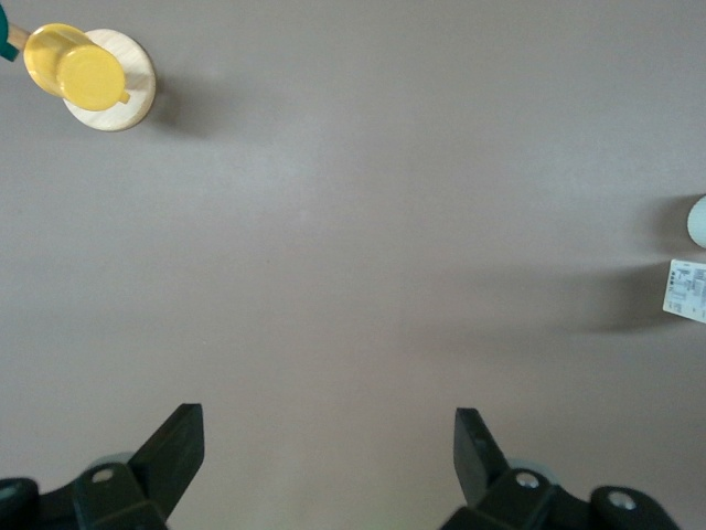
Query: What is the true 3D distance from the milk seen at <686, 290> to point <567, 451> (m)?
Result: Measured point to point, the milk seen at <686, 290> and point <567, 451> are 0.271 m apart.
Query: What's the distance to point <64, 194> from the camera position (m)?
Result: Point <64, 194> has a depth from the camera of 0.607 m.
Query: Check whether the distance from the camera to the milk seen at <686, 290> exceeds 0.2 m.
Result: yep
